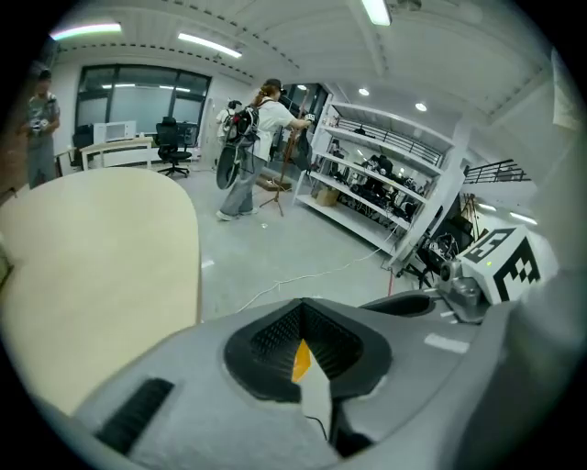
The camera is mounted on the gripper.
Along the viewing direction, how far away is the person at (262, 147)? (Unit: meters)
1.19 m.
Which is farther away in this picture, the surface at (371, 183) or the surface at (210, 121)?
The surface at (210, 121), it's more distant.
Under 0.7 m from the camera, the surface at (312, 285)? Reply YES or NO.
NO.
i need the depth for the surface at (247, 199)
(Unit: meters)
The camera is 1.62 m from the surface at (247, 199).
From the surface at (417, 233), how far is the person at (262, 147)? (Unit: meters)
I get 2.42 m.
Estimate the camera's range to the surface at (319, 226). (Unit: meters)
It's about 2.11 m away.
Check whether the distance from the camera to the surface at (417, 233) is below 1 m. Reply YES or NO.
NO.
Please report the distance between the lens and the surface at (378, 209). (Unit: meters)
I'd estimate 1.77 m.
